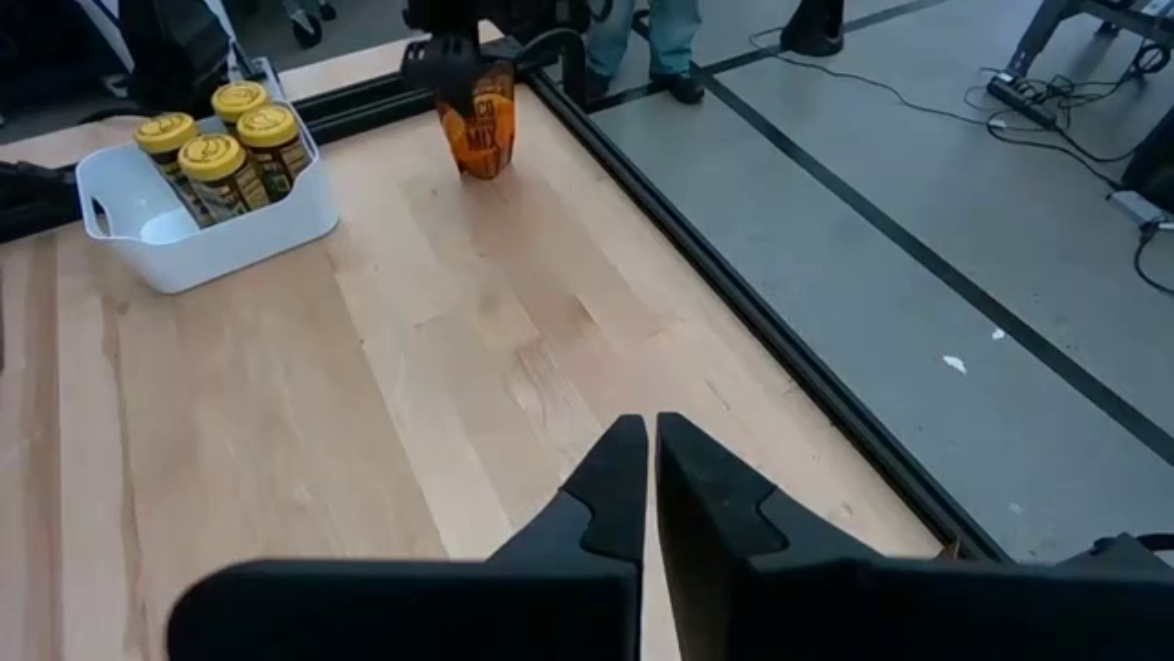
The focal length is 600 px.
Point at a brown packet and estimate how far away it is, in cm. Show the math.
Location: (479, 134)
Endpoints: (441, 120), (514, 120)
Span in the image = 514 - 441 = 73 px
True span ≈ 7.3 cm
Distance from the camera = focal length * true span / span in the image = 600 * 7.3 / 73 = 60.0 cm
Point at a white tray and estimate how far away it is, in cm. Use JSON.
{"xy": [180, 256], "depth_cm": 52.2}
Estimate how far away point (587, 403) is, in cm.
47.6
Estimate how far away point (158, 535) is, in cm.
41.6
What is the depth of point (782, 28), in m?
2.552
